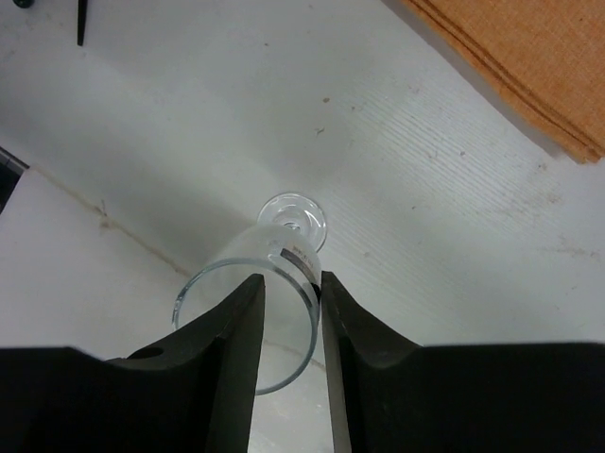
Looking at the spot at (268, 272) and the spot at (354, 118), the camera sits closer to the spot at (268, 272).
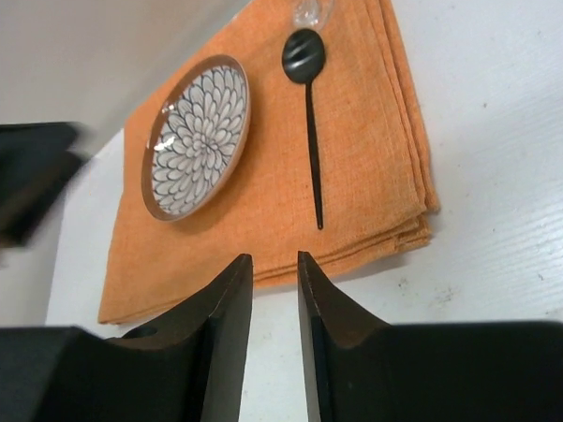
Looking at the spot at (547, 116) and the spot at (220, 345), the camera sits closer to the spot at (220, 345).
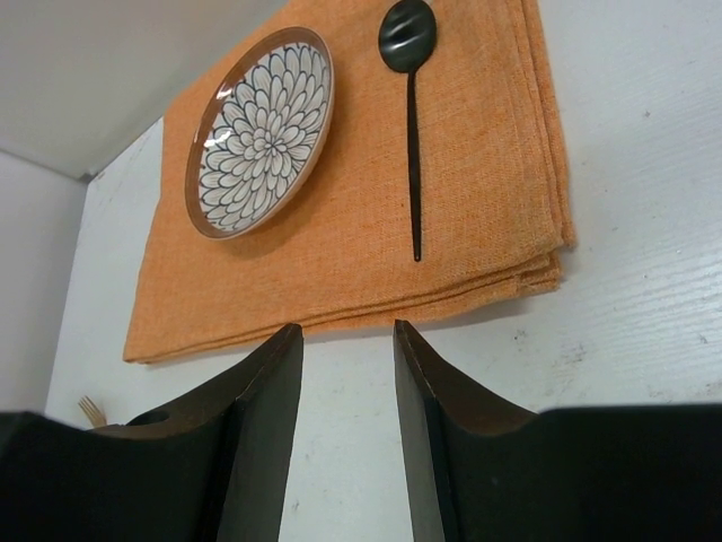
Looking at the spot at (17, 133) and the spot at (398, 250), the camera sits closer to the spot at (398, 250).
